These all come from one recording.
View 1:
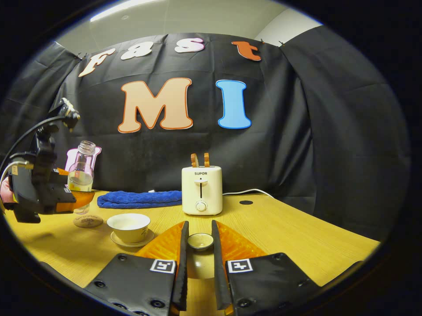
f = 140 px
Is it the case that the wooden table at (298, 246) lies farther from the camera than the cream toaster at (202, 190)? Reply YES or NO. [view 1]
NO
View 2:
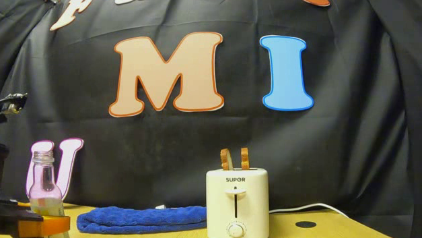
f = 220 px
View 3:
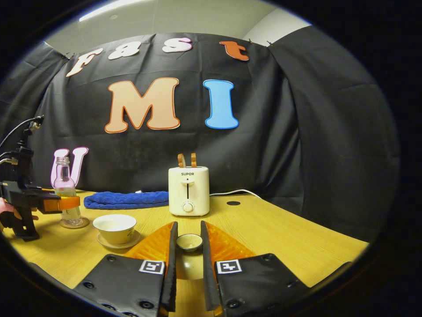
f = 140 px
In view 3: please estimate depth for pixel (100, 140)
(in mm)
Depth: 558 millimetres.
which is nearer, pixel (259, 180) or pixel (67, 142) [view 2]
Pixel (259, 180) is nearer.
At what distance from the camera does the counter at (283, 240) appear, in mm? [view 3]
Estimated at 222 millimetres.
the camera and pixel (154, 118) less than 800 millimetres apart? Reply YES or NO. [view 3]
YES
